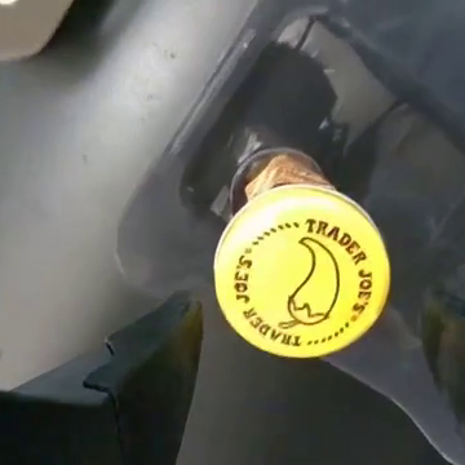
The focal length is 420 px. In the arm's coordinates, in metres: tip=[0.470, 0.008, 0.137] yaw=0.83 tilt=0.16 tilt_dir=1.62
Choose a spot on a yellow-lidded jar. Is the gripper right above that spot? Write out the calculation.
Yellow-lidded jar: pixel (302, 287)
Going straight down, the gripper lands at: (305, 300)
Error right in the image ≈ -0.001 m
Error up in the image ≈ 0.004 m
Image right, in the arm's axes = (cos(yaw), sin(yaw)) = (cos(0.83), sin(0.83)) = (0.675, 0.738)
Image up, in the arm's axes = (-sin(yaw), cos(yaw)) = (-0.738, 0.675)
Move = error right × image right + error up × image up = -0.001 × (0.675, 0.738) + 0.004 × (-0.738, 0.675) = (-0.004, 0.002) m
New position = tip + move = (0.470, 0.008) + (-0.004, 0.002) = (0.466, 0.010) m
Distance to move = √((-0.004)² + 0.002²) = 0.004 m
Lined up (within 0.02 m)? 0.004 < 0.02, so yes
